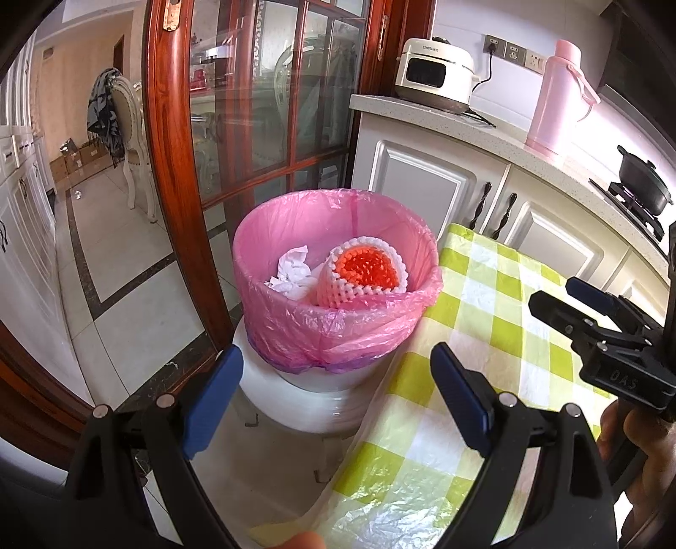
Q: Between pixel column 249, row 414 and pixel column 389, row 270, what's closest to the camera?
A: Pixel column 389, row 270
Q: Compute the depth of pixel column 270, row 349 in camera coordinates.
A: Approx. 25.6 centimetres
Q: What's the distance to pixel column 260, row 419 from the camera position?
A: Approx. 72.4 centimetres
